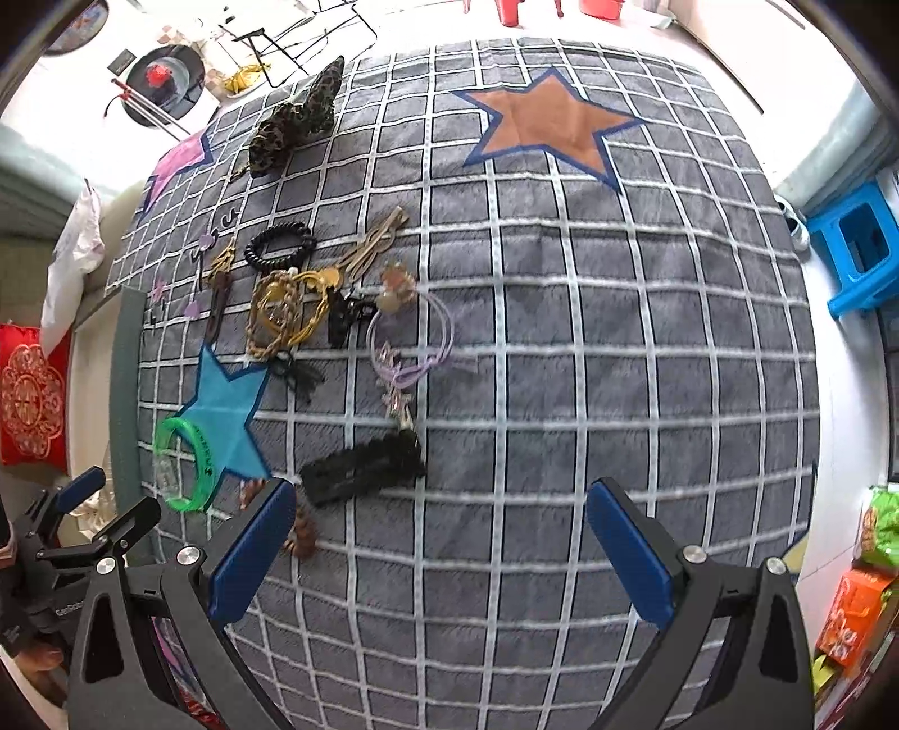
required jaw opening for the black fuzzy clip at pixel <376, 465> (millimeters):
27
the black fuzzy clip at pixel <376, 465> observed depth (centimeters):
18.4
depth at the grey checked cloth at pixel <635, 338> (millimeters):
168
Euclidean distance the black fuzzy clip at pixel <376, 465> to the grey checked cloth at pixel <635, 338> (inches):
6.3
